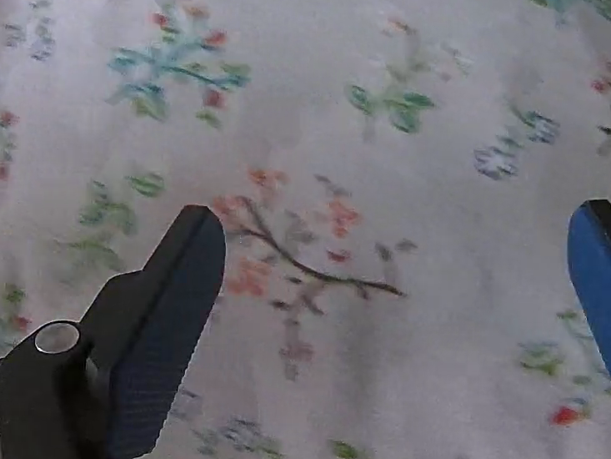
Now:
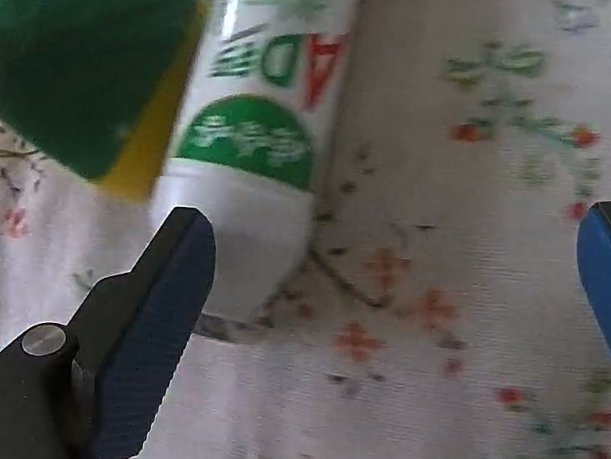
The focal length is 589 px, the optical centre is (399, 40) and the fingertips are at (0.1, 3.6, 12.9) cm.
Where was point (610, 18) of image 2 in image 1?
[33, 29]
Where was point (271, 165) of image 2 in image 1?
out of view
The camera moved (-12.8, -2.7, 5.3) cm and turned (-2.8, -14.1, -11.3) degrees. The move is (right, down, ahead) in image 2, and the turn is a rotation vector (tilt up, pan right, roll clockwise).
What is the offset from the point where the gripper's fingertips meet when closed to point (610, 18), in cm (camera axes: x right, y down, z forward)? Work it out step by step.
In image 1: (33, 29)
Lens distortion: too large to triangulate
Depth by eye ≈ 14.0 cm
Right of the camera ≈ 5.3 cm
Down from the camera ≈ -0.5 cm
From the fingertips = (right, down, depth) - fingertips = (5.3, -0.5, 14.0) - (0.1, 3.6, 12.9) = (5.2, -4.1, 1.1) cm
Between the fingers? no
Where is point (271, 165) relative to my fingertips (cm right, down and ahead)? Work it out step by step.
In image 1: out of view, so can't triangulate
Depth by eye ≈ 11.1 cm
Right of the camera = (x - centre x) * depth / focal length = (271 - 399) * 11.1 / 589 = -2.4 cm
Down from the camera = (y - centre y) * depth / focal length = (165 - 40) * 11.1 / 589 = 2.4 cm
From the fingertips = (right, down, depth) - fingertips = (-2.4, 2.4, 11.1) - (0.1, 3.6, 12.9) = (-2.5, -1.2, -1.8) cm
Between the fingers? maybe
